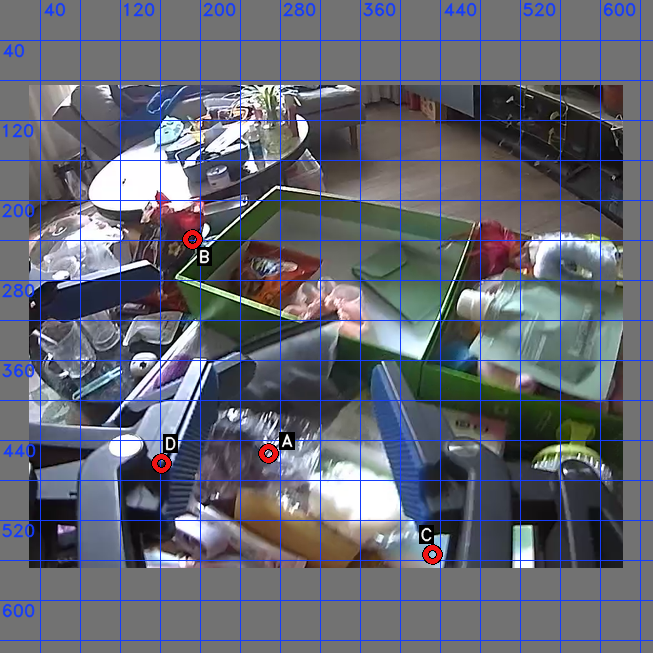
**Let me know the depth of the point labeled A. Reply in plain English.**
The z-distance from the camera to the point labeled A is 0.243 meters.

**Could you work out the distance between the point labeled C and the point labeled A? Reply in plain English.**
As the crow flies, the point labeled C to the point labeled A is 0.129 meters.

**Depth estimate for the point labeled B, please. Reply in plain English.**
The distance between the lens and the point labeled B is 0.722 meters.

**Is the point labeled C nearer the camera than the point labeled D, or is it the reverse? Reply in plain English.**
Between the point labeled C and the point labeled D, the lens is nearest to the point labeled D.

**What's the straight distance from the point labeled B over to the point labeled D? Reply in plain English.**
The real-world distance between the point labeled B and the point labeled D is approximately 0.713 meters.

